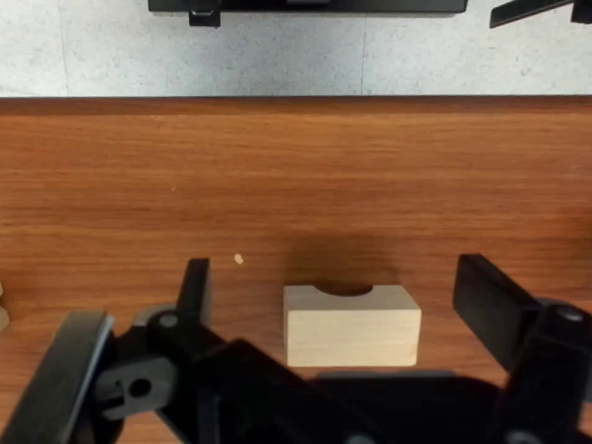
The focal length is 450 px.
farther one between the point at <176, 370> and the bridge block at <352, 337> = The bridge block at <352, 337>
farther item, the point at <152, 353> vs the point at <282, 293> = The point at <282, 293>
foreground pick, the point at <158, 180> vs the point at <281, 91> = The point at <158, 180>
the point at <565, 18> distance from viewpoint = 91 cm
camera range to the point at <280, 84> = 91 cm
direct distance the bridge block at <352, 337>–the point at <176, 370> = 11 cm
